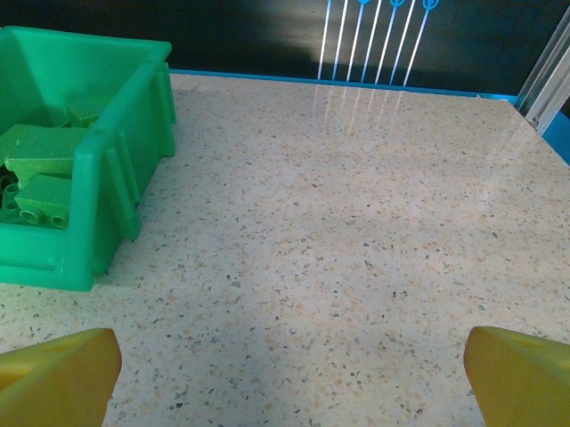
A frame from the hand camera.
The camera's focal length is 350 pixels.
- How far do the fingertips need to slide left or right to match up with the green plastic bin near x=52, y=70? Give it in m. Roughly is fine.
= left: 0.18
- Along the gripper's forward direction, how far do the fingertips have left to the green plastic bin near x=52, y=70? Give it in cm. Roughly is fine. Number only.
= 22
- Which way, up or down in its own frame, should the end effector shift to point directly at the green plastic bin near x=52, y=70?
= up
